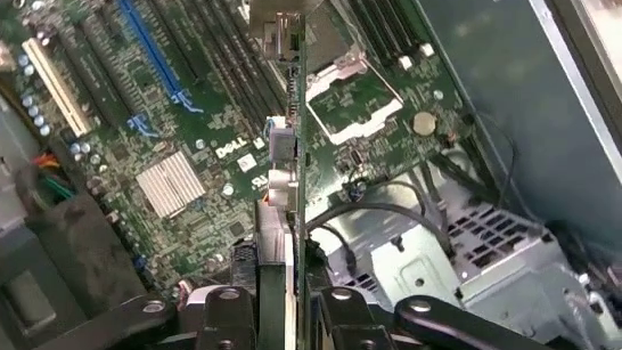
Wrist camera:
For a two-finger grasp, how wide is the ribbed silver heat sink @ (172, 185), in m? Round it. 0.04 m
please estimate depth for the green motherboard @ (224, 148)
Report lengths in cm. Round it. 38 cm
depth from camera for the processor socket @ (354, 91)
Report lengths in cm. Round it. 38 cm
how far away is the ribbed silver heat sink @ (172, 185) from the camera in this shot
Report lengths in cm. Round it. 37 cm
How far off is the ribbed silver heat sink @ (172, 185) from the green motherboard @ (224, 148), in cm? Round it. 5 cm
